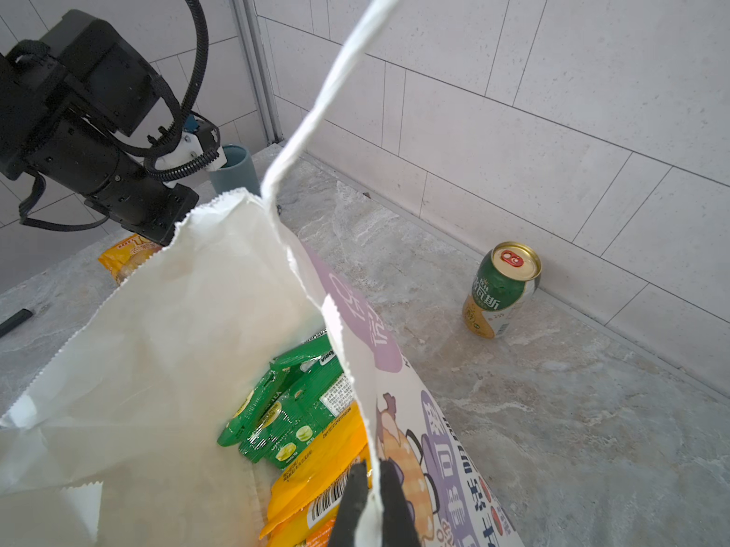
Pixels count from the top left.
Operator: Which way should the grey-blue cup slide to reach the nearer side edge of the photo, right or left?
[A] right
[B] left
Robot: [B]
Operator: Which would a tape measure from the camera show a smaller reading for, the grey-blue cup or the green packet at column 319, row 395?
[A] the green packet
[B] the grey-blue cup
Robot: [A]
Operator: Which way do you tap the yellow packet at column 128, row 253, right or left in this view, to open the gap between it and the green packet at column 319, row 395?
[A] left
[B] right
Robot: [A]
